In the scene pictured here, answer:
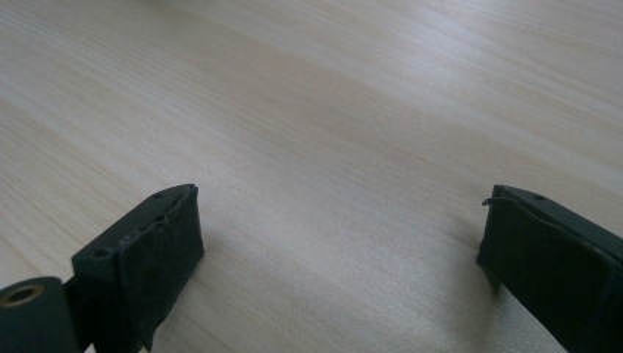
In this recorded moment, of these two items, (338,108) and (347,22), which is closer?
(338,108)

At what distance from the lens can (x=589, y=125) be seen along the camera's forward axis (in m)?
0.12

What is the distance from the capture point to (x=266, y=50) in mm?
144

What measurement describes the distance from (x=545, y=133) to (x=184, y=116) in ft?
0.47

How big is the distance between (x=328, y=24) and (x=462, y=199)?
0.331 ft

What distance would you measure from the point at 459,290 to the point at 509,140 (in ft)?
0.20

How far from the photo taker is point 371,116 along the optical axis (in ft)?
0.41

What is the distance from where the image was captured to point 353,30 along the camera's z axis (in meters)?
0.15

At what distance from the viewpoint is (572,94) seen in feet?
0.43

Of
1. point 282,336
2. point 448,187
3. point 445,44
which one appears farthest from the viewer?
point 445,44

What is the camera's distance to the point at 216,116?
12.7 cm

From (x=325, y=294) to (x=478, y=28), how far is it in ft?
0.46

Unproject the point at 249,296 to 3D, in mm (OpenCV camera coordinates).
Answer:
(-19, 36, 96)

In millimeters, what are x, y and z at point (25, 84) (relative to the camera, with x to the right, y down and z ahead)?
(-122, -39, 135)

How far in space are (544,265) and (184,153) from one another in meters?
0.11

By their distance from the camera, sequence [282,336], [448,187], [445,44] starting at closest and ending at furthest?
1. [282,336]
2. [448,187]
3. [445,44]

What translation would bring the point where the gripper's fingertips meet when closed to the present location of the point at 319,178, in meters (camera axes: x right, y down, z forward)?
(-0.006, -0.006, 0.002)

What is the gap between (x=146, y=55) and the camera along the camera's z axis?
0.469 ft

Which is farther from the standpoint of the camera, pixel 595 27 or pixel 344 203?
pixel 595 27

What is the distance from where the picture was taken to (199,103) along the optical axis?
5.11 inches

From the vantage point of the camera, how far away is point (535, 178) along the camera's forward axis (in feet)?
0.37

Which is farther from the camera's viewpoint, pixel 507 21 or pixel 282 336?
pixel 507 21

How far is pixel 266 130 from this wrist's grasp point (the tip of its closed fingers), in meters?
0.04

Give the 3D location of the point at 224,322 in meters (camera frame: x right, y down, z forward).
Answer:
(-0.025, 0.043, 0.093)

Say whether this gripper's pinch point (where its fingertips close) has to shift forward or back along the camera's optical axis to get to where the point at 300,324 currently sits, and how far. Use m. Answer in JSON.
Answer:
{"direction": "back", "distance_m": 0.020}

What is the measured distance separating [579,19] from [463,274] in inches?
5.71

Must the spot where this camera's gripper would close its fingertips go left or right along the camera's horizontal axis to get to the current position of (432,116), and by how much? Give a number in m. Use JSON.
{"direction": "right", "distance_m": 0.040}
